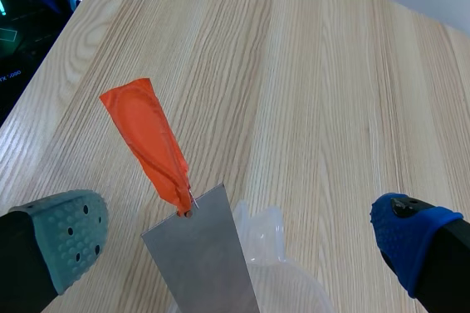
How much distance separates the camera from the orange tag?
Approximately 0.117 m
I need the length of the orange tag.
Approximately 0.055 m
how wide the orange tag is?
Approximately 0.016 m
